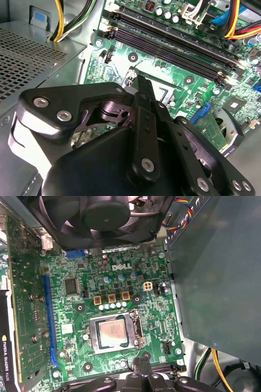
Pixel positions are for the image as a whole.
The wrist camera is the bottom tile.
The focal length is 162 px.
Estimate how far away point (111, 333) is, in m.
0.205
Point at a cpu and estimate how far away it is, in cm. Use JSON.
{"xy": [113, 333], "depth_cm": 20.5}
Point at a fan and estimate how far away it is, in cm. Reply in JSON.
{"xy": [106, 212], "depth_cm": 11.5}
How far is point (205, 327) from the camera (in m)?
0.166
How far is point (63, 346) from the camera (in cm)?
20.4
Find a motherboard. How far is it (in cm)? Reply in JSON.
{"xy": [134, 277], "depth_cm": 21.2}
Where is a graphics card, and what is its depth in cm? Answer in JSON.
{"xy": [20, 318], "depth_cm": 14.0}
